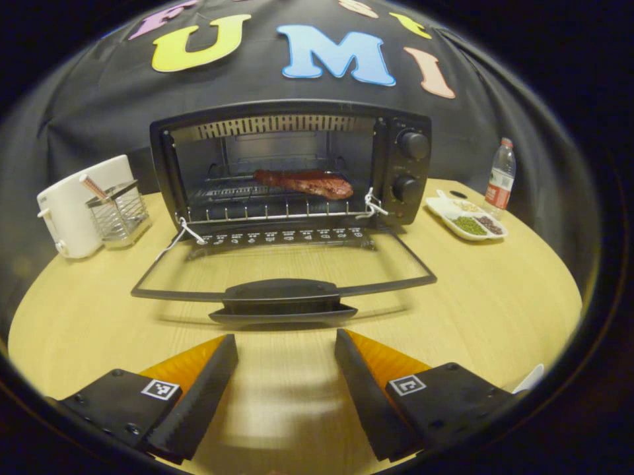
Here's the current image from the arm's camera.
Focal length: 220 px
### Length of the straight line joining the door handle at 281,298 and the black electric oven at 399,165?
1. 50.0 cm
2. 22.8 cm
2. 22.8 cm

### distance from camera to the door handle at 281,298?
1. 15.0 cm
2. 31.7 cm
1. 15.0 cm

### Let me know the depth of the black electric oven at 399,165.
1. 24.6 cm
2. 46.6 cm
1. 24.6 cm

### Please determine whether the point at 199,178 is closer to the camera than the point at 417,158.
1. Yes
2. No
2. No

### Tell me how far into the scene the point at 117,226 sits, measured from the camera.
1. 47.7 cm
2. 24.1 cm
2. 24.1 cm

### Work out how much farther the point at 187,186 lies from the camera than the point at 356,322 does.
1. 11.0 cm
2. 2.7 cm
3. 6.9 cm
4. 4.4 cm
3. 6.9 cm

### Between the point at 205,117 and the point at 191,269, which is at greater depth?
1. the point at 191,269
2. the point at 205,117
1. the point at 191,269

